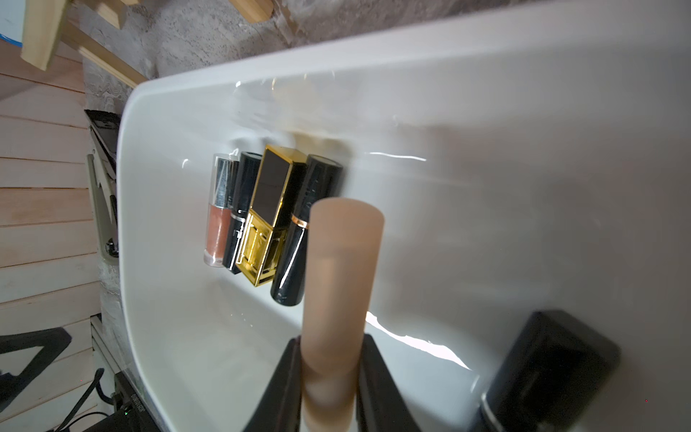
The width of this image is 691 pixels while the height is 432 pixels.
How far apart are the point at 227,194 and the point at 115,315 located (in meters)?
0.450

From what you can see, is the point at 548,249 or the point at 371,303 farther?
the point at 371,303

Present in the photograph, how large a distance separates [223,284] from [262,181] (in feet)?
0.376

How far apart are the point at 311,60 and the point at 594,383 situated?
12.7 centimetres

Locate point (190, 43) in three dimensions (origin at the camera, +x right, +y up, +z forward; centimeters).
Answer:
(-12.3, 13.8, 21.1)

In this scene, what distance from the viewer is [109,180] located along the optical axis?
30.8 centimetres

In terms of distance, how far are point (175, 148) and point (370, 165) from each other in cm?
13.1

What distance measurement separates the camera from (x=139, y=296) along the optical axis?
165mm

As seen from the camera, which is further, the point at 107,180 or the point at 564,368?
the point at 107,180

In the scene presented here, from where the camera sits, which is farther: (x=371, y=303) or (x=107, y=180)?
(x=107, y=180)

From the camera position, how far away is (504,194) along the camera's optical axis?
0.086m

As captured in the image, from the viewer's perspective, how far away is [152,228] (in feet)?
0.545

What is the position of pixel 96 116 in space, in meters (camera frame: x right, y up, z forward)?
(-0.312, 0.120, 0.320)

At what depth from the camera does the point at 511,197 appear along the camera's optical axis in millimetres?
85

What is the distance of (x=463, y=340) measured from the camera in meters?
0.101

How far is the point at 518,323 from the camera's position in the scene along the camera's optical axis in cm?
8.9

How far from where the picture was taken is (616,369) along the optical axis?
2.92 inches

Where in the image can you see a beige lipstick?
(341, 277)
